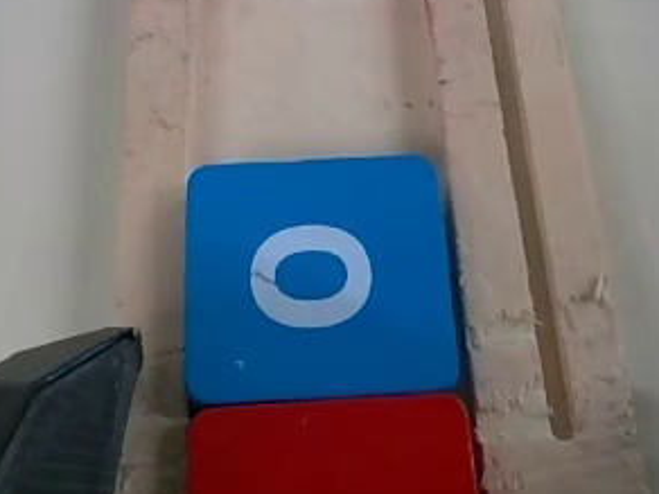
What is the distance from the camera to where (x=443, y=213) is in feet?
0.364

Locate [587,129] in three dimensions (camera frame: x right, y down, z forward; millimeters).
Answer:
(39, -17, 132)

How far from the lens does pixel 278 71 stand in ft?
0.419

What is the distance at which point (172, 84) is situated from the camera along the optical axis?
122mm

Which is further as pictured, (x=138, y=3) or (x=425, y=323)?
(x=138, y=3)

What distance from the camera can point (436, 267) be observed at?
102 millimetres

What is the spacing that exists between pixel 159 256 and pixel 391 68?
0.043 meters

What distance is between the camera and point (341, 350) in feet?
0.324

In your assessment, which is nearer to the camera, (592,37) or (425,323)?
(425,323)

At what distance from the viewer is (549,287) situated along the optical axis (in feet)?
0.344

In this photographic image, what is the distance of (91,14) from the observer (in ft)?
0.467

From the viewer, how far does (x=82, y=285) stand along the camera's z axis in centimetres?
12.2

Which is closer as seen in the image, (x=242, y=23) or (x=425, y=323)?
(x=425, y=323)

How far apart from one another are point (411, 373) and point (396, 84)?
46 mm

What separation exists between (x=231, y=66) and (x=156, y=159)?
0.065 feet

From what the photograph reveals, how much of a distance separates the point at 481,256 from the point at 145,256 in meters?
0.041

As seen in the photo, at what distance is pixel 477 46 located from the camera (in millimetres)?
122

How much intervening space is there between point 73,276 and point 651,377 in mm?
79

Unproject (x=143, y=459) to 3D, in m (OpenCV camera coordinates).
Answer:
(-0.021, 0.024, 0.099)

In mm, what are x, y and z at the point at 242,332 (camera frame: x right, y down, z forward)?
(-10, 10, 100)
